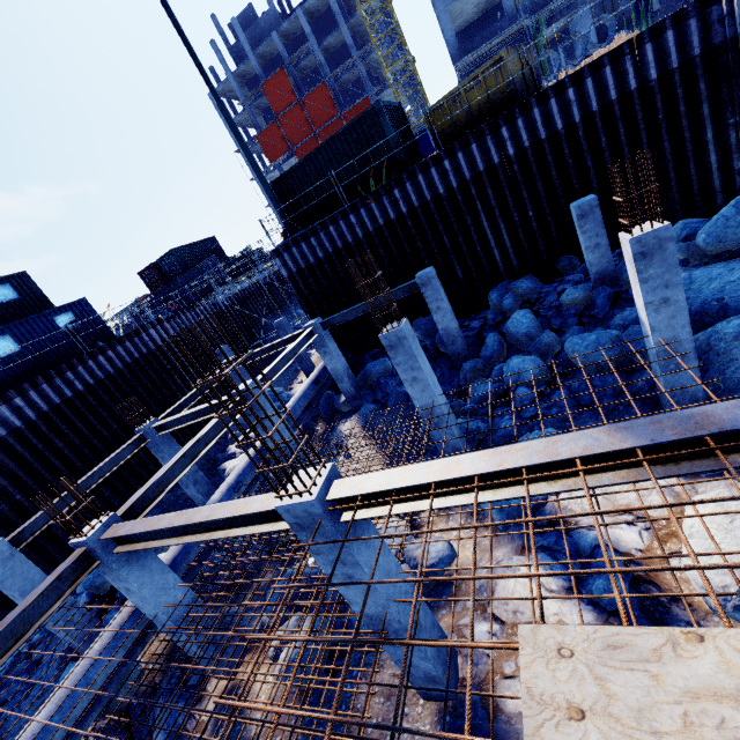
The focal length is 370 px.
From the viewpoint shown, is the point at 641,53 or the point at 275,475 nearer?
the point at 275,475

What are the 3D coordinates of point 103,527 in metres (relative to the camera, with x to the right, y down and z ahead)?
(-4.76, 2.82, 6.61)

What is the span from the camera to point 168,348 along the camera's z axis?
3.71 metres

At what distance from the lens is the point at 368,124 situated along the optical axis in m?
14.0

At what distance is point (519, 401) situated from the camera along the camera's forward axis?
1071 cm

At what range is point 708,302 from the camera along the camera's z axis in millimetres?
7969

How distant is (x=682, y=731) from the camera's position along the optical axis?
1566 mm

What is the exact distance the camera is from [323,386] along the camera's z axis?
60.5ft

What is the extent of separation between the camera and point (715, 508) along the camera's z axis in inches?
188

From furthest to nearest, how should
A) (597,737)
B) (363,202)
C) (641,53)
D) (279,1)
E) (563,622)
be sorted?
(279,1), (363,202), (641,53), (563,622), (597,737)

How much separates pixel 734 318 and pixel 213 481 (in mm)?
18287

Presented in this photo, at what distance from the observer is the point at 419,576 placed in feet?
9.92

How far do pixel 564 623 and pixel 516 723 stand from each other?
4.65ft

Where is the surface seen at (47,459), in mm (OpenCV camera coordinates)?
(-12184, 3391, 14000)

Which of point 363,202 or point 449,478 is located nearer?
point 449,478

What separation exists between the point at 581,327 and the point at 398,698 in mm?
11543

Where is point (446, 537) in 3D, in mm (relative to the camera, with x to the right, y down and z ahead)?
(1872, 4068, 9008)

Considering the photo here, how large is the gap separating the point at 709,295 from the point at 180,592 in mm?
12742

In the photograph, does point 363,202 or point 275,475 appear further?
point 363,202

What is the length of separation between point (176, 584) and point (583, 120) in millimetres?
16489

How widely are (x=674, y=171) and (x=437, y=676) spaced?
14.9 meters

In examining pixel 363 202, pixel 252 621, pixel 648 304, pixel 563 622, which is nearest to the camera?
pixel 563 622

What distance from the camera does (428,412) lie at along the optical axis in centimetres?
923
